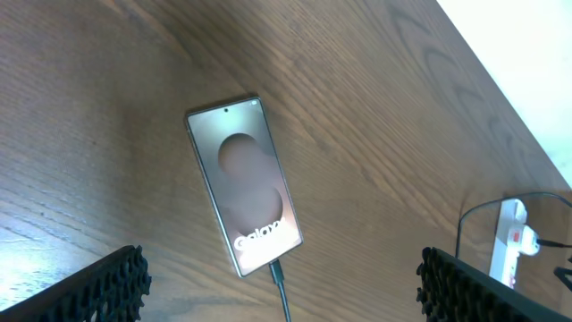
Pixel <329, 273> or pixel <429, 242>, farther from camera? Pixel <429, 242> is more distant.
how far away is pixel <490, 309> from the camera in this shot Looks like 7.0 cm.
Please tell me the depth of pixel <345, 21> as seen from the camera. 37.3 cm.
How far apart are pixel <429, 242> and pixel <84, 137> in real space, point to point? Roughly 47.5 cm in a straight line.
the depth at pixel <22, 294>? Approximately 19.8 cm.
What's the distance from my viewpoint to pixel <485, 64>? Looks like 57.6 cm.
